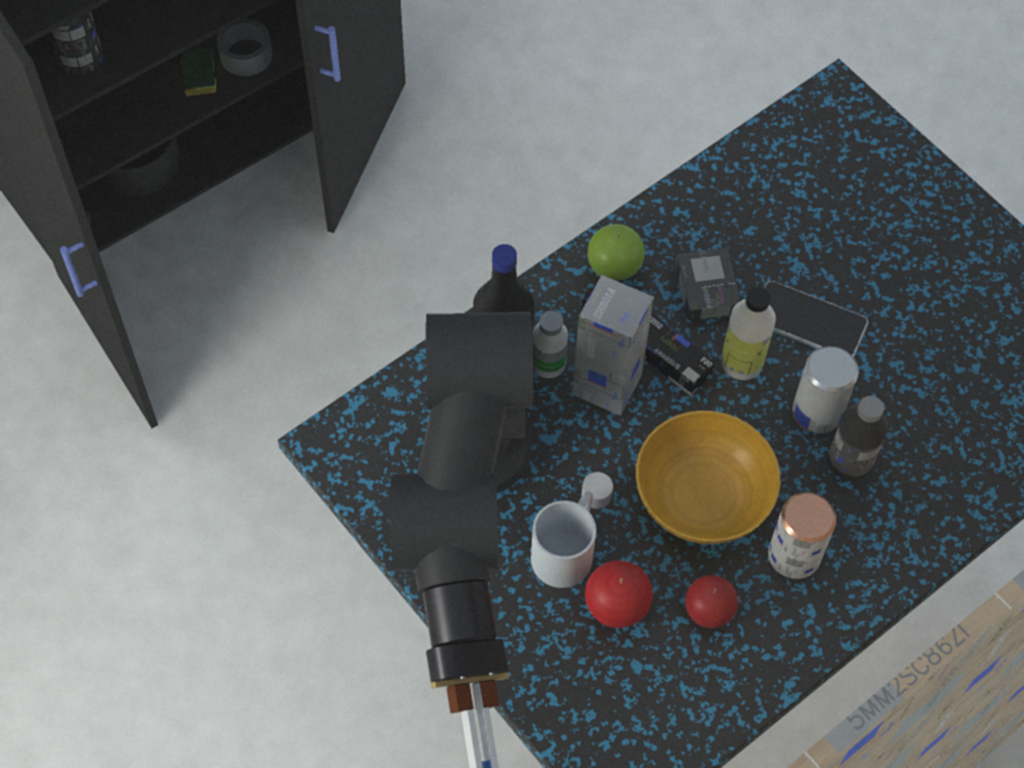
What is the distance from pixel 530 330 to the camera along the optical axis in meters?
1.931

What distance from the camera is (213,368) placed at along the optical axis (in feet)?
11.099

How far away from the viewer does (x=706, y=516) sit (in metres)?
2.317

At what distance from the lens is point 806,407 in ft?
7.661

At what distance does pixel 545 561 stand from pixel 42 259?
64.80 inches

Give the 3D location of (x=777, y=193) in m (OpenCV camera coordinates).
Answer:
(0.373, -0.267, 2.560)

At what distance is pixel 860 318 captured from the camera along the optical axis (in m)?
2.455

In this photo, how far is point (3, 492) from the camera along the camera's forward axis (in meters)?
3.257

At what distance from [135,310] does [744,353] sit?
58.46 inches

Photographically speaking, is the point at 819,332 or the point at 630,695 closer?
the point at 630,695

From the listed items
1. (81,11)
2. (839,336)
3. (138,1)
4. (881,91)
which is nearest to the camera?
(839,336)

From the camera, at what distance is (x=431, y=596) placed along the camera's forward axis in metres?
1.920

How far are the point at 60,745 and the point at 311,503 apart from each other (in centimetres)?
59.5

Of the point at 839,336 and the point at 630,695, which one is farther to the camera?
the point at 839,336

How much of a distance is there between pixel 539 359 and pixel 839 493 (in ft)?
1.387

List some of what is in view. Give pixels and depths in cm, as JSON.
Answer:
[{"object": "phone", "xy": [814, 319], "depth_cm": 245.3}, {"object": "box", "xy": [707, 283], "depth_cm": 245.5}]

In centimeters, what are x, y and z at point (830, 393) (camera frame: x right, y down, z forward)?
(39.8, 1.2, 227.9)

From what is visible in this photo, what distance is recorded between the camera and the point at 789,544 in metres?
2.203
